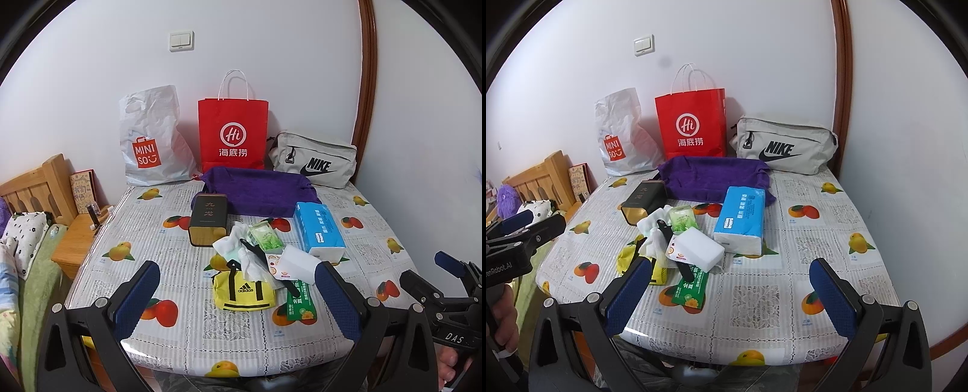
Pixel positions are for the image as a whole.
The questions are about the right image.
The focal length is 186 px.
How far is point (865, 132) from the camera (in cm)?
51.3
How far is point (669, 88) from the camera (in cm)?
61.1
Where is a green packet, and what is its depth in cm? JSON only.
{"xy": [689, 291], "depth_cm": 28.9}
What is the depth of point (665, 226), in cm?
38.8
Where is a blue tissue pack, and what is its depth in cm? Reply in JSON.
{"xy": [741, 217], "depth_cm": 35.5}
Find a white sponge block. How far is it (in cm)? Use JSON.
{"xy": [698, 248], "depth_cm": 31.1}
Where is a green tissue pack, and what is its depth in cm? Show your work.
Position in the image: (682, 217)
Opposite edges: (670, 222), (694, 216)
Span in the image = √((694 - 670)² + (222 - 216)²) = 25 px
Real span ≈ 5.5 cm
Depth = focal length × real span / span in the image = 186 × 5.5 / 25 = 40.9 cm
